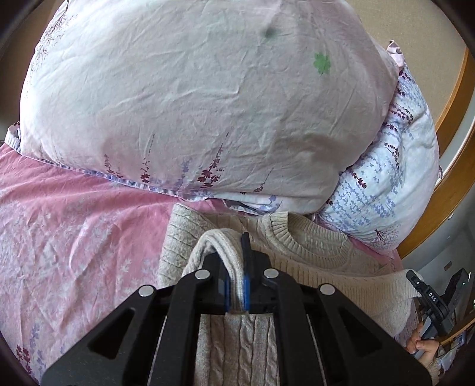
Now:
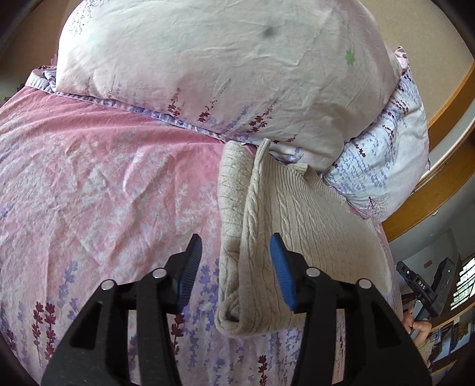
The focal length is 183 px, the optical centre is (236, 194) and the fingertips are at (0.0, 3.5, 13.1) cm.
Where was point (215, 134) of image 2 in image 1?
[170, 191]
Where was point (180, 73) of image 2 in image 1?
[102, 138]
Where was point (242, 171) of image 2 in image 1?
[186, 242]
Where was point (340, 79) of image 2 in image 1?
[313, 97]
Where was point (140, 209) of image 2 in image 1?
[82, 287]
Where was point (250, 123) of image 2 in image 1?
[198, 180]
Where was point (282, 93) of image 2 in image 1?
[226, 137]
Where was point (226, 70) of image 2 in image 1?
[146, 124]
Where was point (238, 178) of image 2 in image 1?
[180, 251]
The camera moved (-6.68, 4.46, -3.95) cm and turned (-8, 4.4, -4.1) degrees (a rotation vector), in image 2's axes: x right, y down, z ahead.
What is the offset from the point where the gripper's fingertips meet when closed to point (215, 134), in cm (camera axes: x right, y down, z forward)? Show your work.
Match in image 1: (170, 191)
Lens distortion: small
Corrected for the turn = (170, 191) rotated by (8, -4.4, 4.1) degrees = (154, 159)
Shift in x = 154 - 215 = -61 px
Pixels from centre = 154 - 236 = -82 px
Depth = (focal length * move right - pixels from centre * move ahead) / shift = (183 * (-6.68) - (-82) * (-3.95)) / (-61) = (-1222.44 - 323.9) / (-61) = -1546.34 / (-61) = 25.3 cm
Right of the camera: about -3.1 cm
Down from the camera: about -8.6 cm
Offset = (right, down, depth) - fingertips = (-3.1, -8.6, 25.3) - (0.0, 3.5, 13.1) = (-3.1, -12.1, 12.2) cm
Between the fingers? no
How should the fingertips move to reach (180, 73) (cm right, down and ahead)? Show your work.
Match in image 1: (102, 138)
Lens distortion: too large to triangulate
Depth: about 14.3 cm
Right of the camera: about -5.4 cm
Down from the camera: about -11.6 cm
Offset = (right, down, depth) - fingertips = (-5.4, -11.6, 14.3) - (0.0, 3.5, 13.1) = (-5.4, -15.1, 1.2) cm
Between the fingers? no
